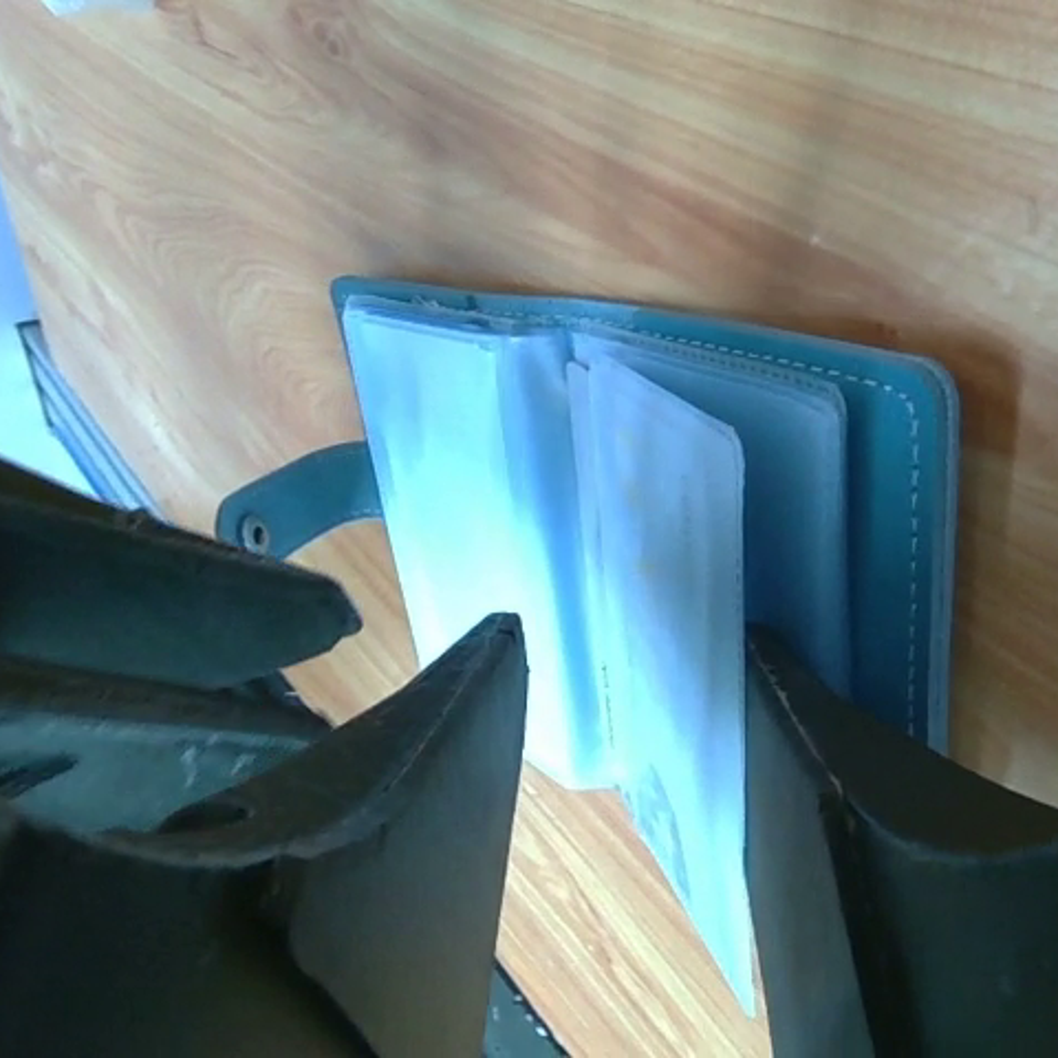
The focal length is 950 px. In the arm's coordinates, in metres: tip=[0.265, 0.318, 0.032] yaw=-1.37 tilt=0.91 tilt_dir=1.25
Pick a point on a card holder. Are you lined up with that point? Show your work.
Card holder: pixel (655, 474)
Where the gripper would land if lowered straight down: (647, 614)
Gap right in the picture ≈ 0.001 m
Gap up in the picture ≈ 0.025 m
Picture right, in the arm's axes = (cos(yaw), sin(yaw)) = (cos(-1.37), sin(-1.37)) = (0.199, -0.980)
Picture up, in the arm's axes = (-sin(yaw), cos(yaw)) = (0.980, 0.199)
Move = gap right × picture right + gap up × picture up = 0.001 × (0.199, -0.980) + 0.025 × (0.980, 0.199) = (0.025, 0.004) m
Goal = tip + move = (0.265, 0.318) + (0.025, 0.004) = (0.290, 0.322) m
Length of the move = √(0.025² + 0.004²) = 0.025 m
Lined up (within 0.02 m)? 0.025 ≥ 0.02, so no
